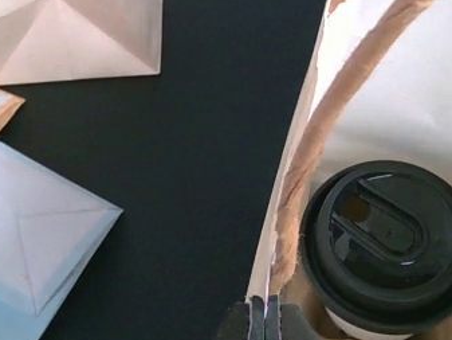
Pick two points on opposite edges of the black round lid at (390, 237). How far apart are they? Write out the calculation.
True span ≈ 8.4 cm
Opposite edges: (390, 161), (390, 333)
Span in the image = 333 − 161 = 172 px
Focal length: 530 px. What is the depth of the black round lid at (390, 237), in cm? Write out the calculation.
Distance from the camera = focal length × true span ÷ span in the image = 530 × 8.4 ÷ 172 = 25.9 cm
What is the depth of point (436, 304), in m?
0.25
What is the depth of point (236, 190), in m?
0.41
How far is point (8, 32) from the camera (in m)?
0.43
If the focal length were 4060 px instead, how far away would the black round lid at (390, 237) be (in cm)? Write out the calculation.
Distance from the camera = focal length × true span ÷ span in the image = 4060 × 8.4 ÷ 172 = 198.3 cm
